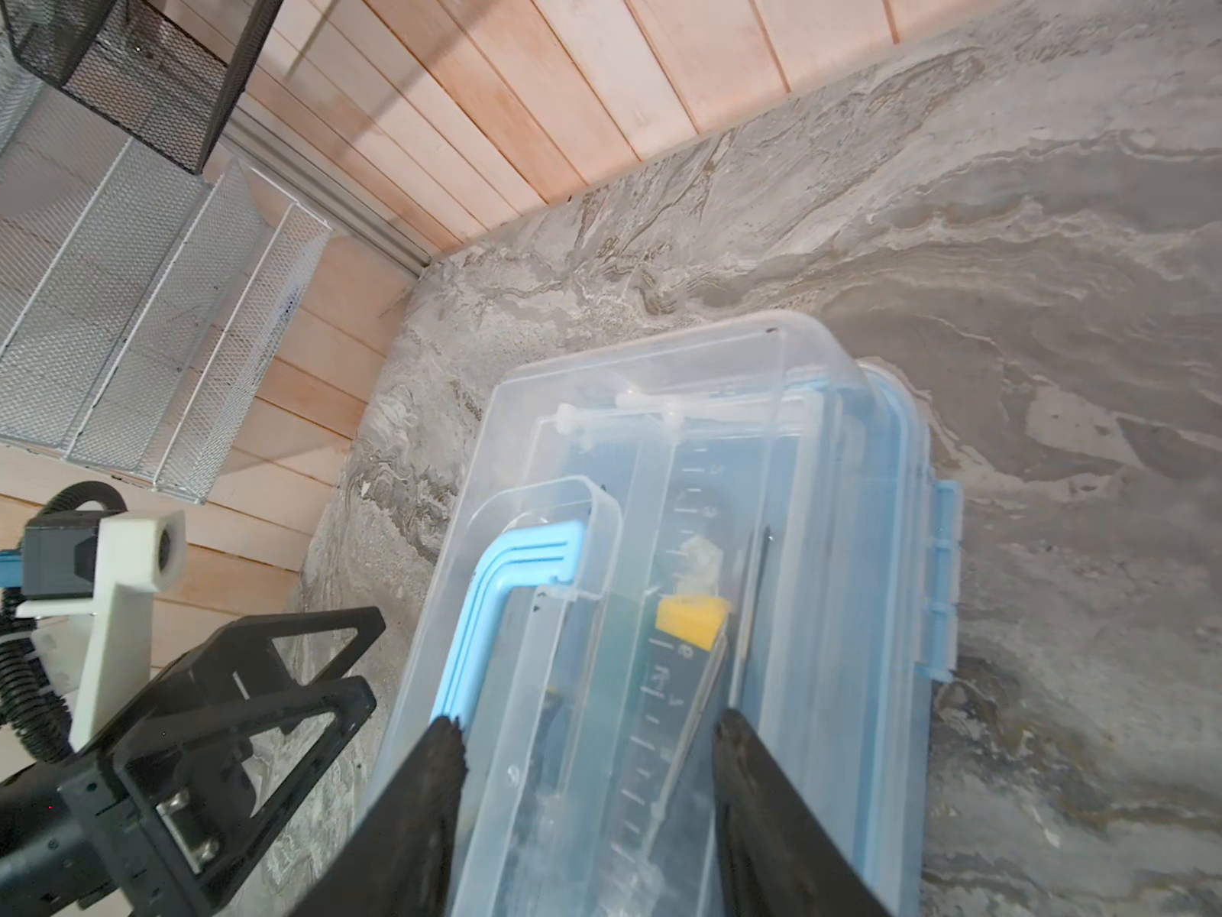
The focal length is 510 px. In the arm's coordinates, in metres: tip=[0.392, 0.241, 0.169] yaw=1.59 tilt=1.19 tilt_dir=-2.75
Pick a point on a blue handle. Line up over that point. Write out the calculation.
Blue handle: pixel (531, 555)
Where the gripper would land: (848, 769)
Error right in the image ≈ -0.039 m
Error up in the image ≈ 0.052 m
Image right, in the arm's axes = (cos(yaw), sin(yaw)) = (cos(1.59), sin(1.59)) = (-0.019, 1.000)
Image up, in the arm's axes = (-sin(yaw), cos(yaw)) = (-1.000, -0.019)
Move = error right · image right + error up · image up = -0.039 · (-0.019, 1.000) + 0.052 · (-1.000, -0.019) = (-0.051, -0.040) m
Target = tip + move = (0.392, 0.241) + (-0.051, -0.040) = (0.341, 0.201) m
Length of the move = √((-0.051)² + (-0.040)²) = 0.065 m
Lined up to begin with (within 0.02 m)? 0.065 ≥ 0.02, so no
